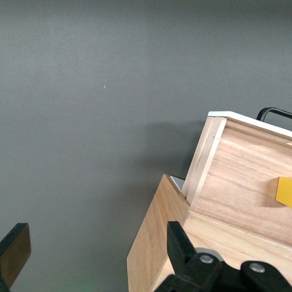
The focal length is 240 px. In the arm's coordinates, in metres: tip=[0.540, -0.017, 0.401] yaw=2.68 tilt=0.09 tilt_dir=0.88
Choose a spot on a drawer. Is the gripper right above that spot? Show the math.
Drawer: pixel (248, 176)
Where the gripper would land: (113, 144)
Gap right in the picture ≈ 0.261 m
Gap up in the picture ≈ -0.047 m
Picture right, in the arm's axes = (cos(yaw), sin(yaw)) = (cos(2.68), sin(2.68)) = (-0.895, 0.445)
Picture up, in the arm's axes = (-sin(yaw), cos(yaw)) = (-0.445, -0.895)
Move = gap right × picture right + gap up × picture up = 0.261 × (-0.895, 0.445) + (-0.047) × (-0.445, -0.895) = (-0.213, 0.158) m
New position = tip + move = (0.540, -0.017) + (-0.213, 0.158) = (0.327, 0.141) m
Length of the move = √((-0.213)² + 0.158²) = 0.265 m
Lined up (within 0.02 m)? 0.265 ≥ 0.02, so no
